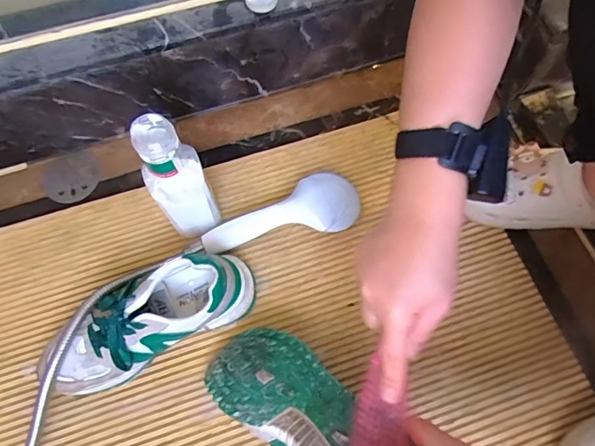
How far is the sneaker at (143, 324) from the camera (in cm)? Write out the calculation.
Edges: (54, 384), (252, 273)
Actual span parallel to the image plane ≈ 25.0 cm
Apparent span = √((252 − 54)² + (384 − 273)²) = 227 px
Focal length ≈ 450 px
Depth = focal length × actual span / apparent span = 450 × 25.0 / 227 = 49.6 cm
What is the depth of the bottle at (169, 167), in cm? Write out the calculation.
Edges: (149, 113), (197, 236)
Actual span parallel to the image plane ≈ 14.8 cm
Apparent span = √((197 − 149)² + (236 − 113)²) = 132 px
Depth = focal length × actual span / apparent span = 450 × 14.8 / 132 = 50.5 cm
